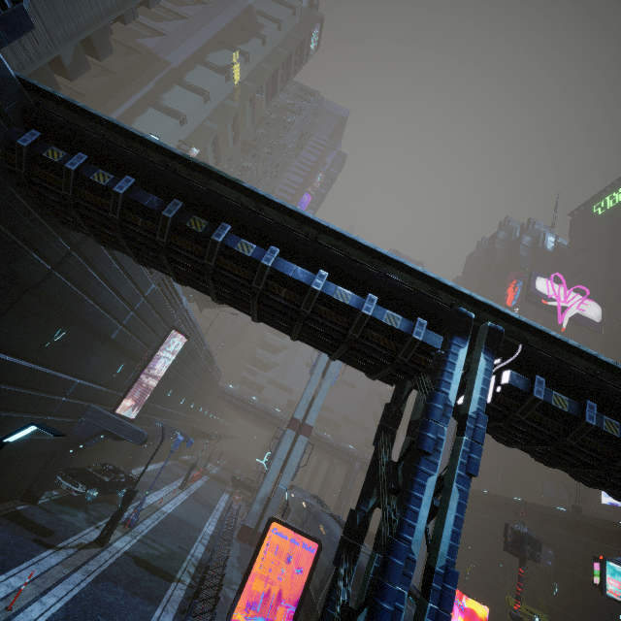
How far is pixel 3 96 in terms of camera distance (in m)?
7.42

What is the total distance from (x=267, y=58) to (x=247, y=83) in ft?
27.0

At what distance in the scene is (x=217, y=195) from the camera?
25.6 ft

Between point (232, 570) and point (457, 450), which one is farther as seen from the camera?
point (232, 570)

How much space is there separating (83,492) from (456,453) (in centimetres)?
1933

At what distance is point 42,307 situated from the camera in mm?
11492

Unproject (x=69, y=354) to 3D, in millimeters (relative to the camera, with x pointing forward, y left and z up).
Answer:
(14047, 10908, -1997)

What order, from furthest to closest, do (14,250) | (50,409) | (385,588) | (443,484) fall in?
(50,409)
(14,250)
(443,484)
(385,588)

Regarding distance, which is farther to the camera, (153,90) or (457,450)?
(153,90)

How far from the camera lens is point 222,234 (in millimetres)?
7531

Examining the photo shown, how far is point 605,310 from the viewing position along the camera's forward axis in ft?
179

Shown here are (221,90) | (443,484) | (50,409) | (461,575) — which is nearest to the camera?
(443,484)

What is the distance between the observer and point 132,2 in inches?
811

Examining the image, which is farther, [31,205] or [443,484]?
[31,205]

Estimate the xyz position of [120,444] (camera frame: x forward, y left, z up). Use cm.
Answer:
(2373, 1450, -1027)

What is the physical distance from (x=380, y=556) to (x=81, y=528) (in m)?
15.8

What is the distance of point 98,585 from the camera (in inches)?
475

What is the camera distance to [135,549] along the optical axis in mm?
15883

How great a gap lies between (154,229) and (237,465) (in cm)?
7951

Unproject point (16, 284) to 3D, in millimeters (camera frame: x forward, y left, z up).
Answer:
(10164, 9608, 842)

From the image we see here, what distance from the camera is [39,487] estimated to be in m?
15.5

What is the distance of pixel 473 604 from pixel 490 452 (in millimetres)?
34567

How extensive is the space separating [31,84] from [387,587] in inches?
538
